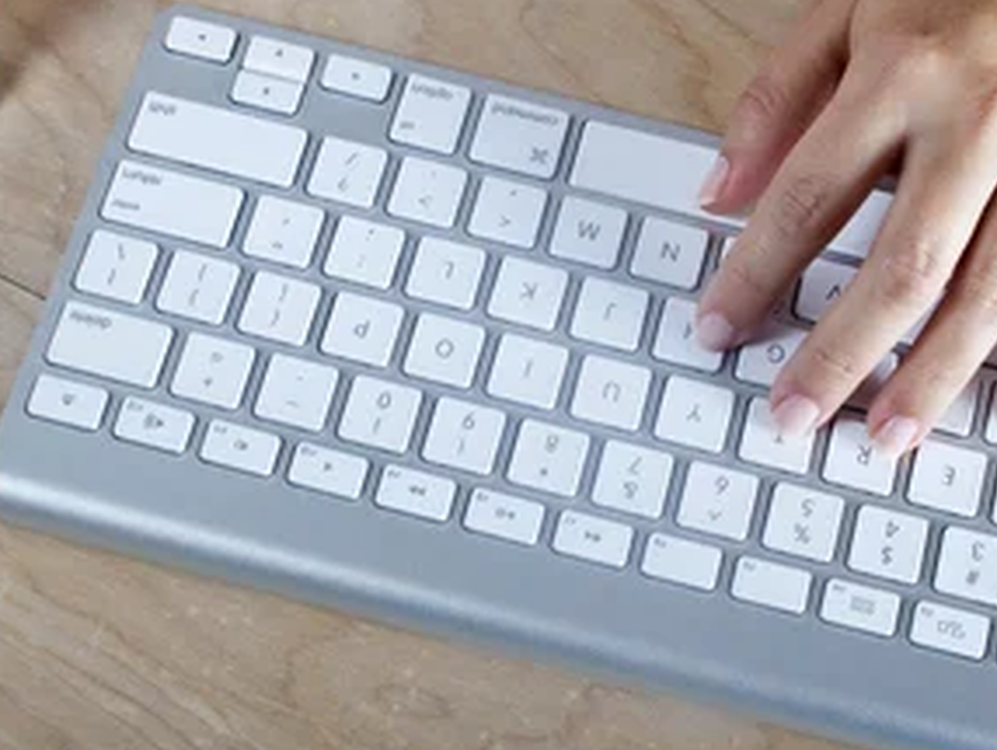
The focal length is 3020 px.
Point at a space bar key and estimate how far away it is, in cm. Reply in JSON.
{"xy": [681, 179], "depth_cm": 69.4}
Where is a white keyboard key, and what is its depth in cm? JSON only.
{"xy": [217, 141], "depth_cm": 69.2}
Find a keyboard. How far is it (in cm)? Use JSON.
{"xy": [650, 469], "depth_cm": 66.2}
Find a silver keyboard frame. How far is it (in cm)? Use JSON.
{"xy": [639, 605], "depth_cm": 65.1}
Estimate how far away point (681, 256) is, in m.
0.685
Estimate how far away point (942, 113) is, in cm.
68.5
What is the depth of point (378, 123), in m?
0.694
